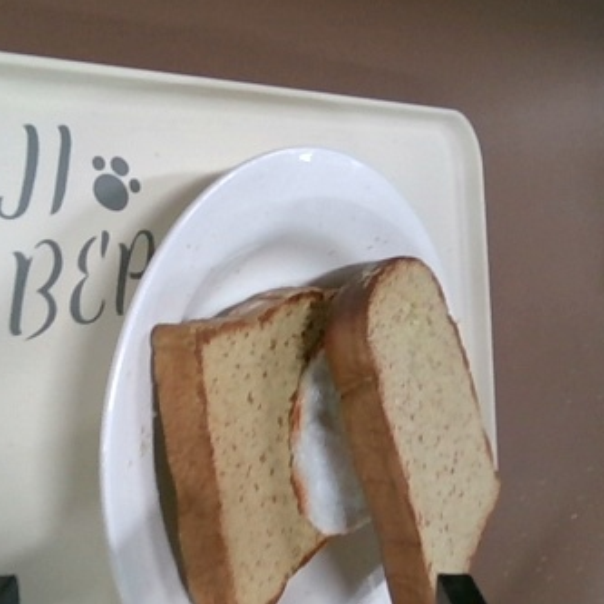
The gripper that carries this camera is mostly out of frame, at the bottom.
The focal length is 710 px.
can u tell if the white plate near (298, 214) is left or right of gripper Right, as far as I can tell.
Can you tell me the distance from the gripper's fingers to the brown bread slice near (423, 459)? 135 mm.
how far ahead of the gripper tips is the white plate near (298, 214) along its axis 133 mm or so.
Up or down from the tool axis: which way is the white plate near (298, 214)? The gripper should go up.
